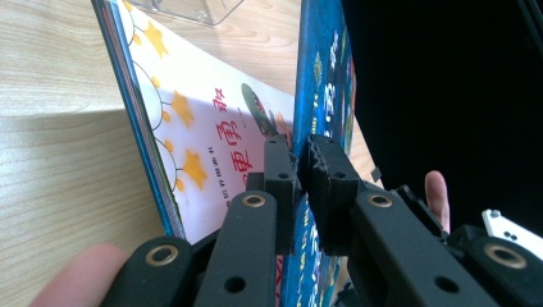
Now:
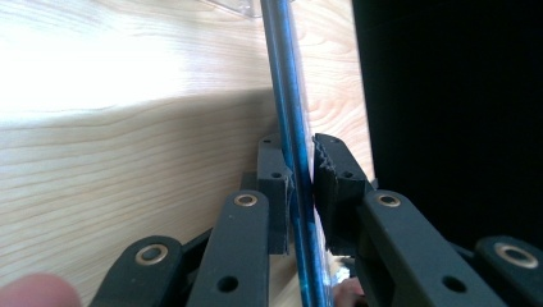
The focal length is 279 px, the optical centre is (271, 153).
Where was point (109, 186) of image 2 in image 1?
[86, 185]
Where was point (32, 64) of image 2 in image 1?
out of view
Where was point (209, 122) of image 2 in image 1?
hidden
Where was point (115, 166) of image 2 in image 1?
[90, 166]
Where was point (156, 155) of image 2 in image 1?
[133, 153]
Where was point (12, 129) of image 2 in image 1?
out of view
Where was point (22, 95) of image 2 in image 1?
out of view
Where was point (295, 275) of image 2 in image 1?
hidden
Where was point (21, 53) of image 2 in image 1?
out of view
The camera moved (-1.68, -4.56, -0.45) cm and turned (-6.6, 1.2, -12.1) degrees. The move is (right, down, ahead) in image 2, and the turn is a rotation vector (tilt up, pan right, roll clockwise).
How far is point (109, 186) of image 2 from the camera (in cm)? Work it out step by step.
Match in image 1: (86, 185)
Lens distortion: small
Without the rotation = (86, 185) rotated by (6.6, -1.2, 12.1) degrees = (78, 113)
Shift in y = 113 - 186 = -73 px
Pixels from centre = 113 - 153 = -40 px
Depth = (focal length * move down - pixels from centre * move ahead) / shift = (279 * (-4.56) - (-40) * (-0.45)) / (-73) = (-1272.24 - 18) / (-73) = -1290.24 / (-73) = 17.7 cm
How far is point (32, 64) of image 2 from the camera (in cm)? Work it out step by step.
Match in image 1: out of view, so can't triangulate
Depth by eye: about 14.9 cm
